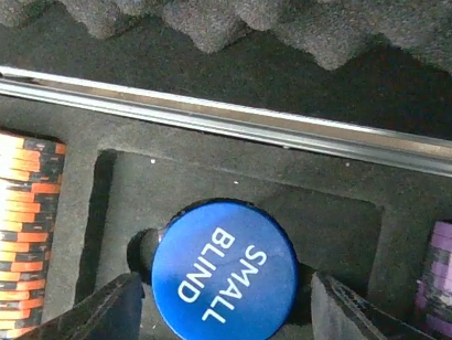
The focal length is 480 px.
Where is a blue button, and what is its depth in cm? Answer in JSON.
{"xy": [224, 266], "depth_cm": 15.2}
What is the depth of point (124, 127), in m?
0.151
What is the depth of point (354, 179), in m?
0.131
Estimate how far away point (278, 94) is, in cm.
12.7
